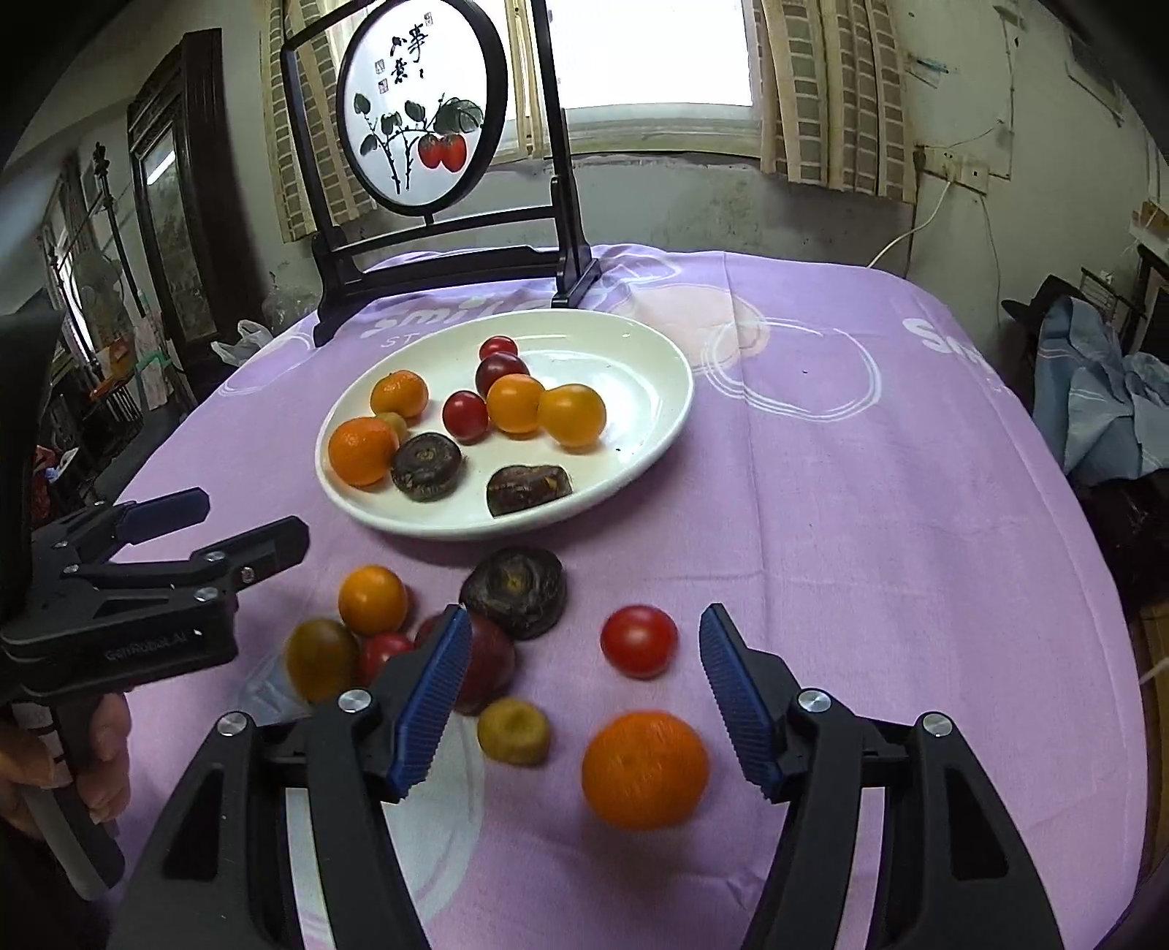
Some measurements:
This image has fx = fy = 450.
Q: width of the small red tomato at (x=639, y=638)? Report lengths in cm.
A: 3.0 centimetres
Q: Camera distance of the small red tomato at (x=639, y=638)? Report lengths in cm.
A: 16.7 centimetres
Q: What's the length of the vector from the white plate at (x=643, y=381) to the yellow-orange tomato at (x=513, y=397)? Report lengths in cm.
A: 9.7 centimetres
